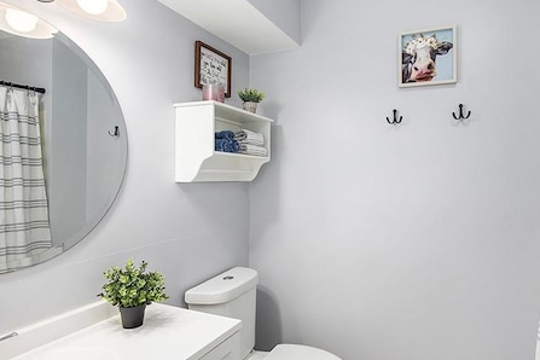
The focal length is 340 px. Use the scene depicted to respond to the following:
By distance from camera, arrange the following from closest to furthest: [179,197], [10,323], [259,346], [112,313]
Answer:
[10,323]
[112,313]
[179,197]
[259,346]

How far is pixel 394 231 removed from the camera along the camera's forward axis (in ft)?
5.80

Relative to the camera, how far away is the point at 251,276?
6.16 ft

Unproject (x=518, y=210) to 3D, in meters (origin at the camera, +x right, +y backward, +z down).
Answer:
(1.19, -1.49, 0.15)

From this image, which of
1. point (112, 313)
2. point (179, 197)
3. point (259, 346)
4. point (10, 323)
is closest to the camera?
point (10, 323)

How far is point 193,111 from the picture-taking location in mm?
1627

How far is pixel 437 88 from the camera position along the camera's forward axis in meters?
1.66

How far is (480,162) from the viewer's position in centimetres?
157

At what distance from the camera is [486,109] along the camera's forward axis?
1551 mm

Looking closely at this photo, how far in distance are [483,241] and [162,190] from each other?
1544mm

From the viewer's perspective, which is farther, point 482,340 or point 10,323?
point 482,340

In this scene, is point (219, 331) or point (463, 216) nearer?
point (219, 331)

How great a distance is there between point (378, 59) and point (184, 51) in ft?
3.33

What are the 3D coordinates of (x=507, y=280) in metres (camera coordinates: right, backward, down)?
(1.15, -1.52, 0.49)

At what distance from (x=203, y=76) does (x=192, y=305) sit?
113 centimetres

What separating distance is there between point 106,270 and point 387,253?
131cm

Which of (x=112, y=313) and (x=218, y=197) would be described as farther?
(x=218, y=197)

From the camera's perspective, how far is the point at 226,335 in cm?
122

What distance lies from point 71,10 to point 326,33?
129cm

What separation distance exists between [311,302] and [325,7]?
1.74 meters

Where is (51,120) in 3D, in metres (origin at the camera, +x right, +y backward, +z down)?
(-0.71, -1.22, -0.20)

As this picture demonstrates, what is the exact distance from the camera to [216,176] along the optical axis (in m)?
1.83

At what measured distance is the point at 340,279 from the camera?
1.92 metres
